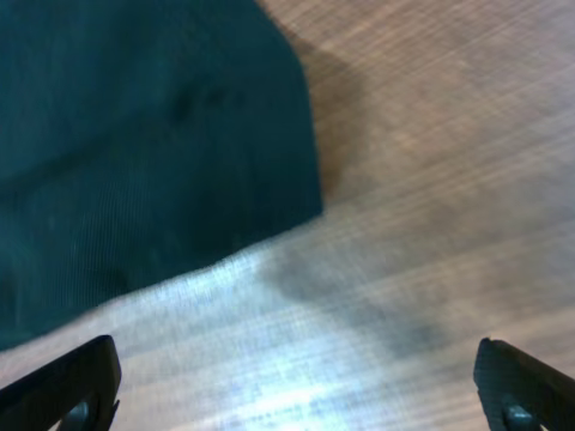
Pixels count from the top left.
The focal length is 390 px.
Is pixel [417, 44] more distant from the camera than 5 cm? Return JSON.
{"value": true}
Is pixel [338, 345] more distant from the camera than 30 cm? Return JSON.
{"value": false}
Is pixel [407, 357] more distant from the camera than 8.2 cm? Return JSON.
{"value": true}
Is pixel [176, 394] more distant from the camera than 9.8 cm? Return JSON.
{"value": true}
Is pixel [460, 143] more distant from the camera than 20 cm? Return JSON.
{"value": false}
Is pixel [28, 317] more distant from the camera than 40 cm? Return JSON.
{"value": false}
